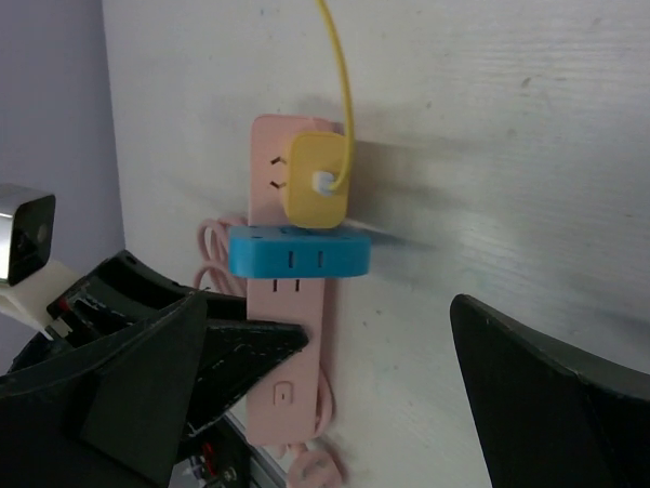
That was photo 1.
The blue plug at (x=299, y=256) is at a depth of eighteen centimetres.
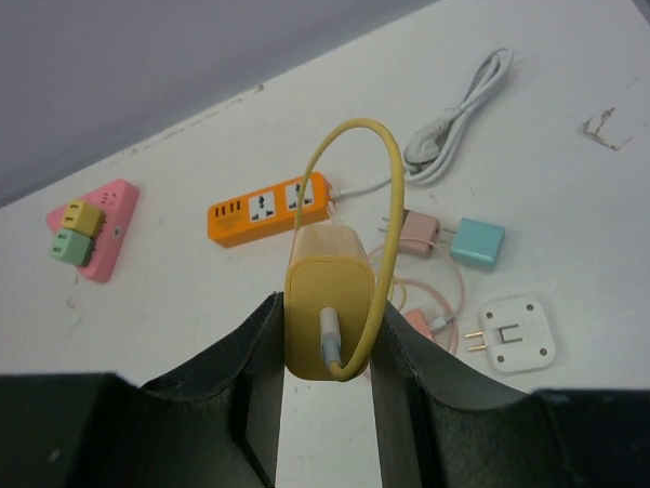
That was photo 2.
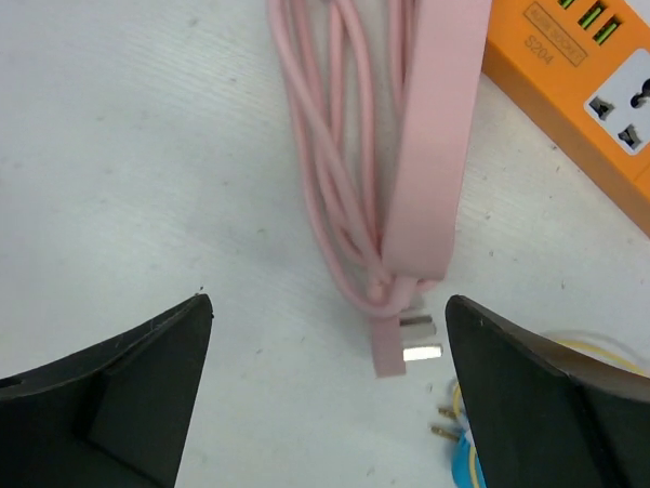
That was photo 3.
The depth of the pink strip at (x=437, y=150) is eighteen centimetres.
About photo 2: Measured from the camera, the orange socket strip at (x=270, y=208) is fifty centimetres away.
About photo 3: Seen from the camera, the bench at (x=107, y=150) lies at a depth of twenty-four centimetres.
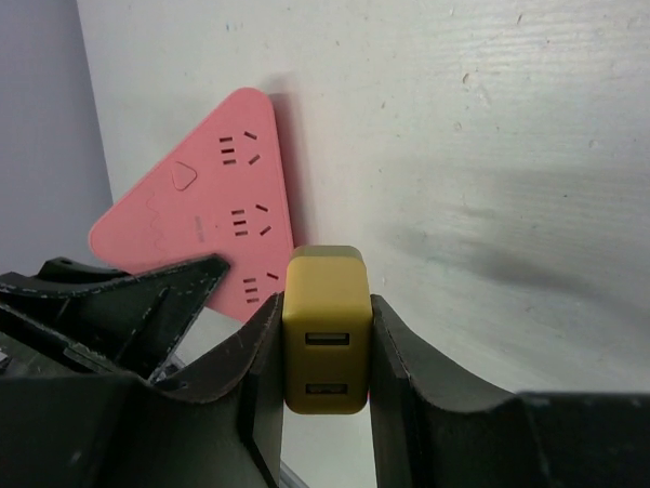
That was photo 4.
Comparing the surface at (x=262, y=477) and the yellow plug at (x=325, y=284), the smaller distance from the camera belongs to the surface at (x=262, y=477).
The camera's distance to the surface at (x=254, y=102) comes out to twenty-five centimetres.
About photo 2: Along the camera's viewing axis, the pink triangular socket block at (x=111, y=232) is sixty centimetres out.
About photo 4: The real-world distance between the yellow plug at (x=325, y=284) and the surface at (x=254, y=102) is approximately sixteen centimetres.
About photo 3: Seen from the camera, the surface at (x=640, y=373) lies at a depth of twenty-four centimetres.
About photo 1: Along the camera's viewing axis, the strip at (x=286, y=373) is twenty-five centimetres out.
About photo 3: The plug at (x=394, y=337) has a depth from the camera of twenty-one centimetres.
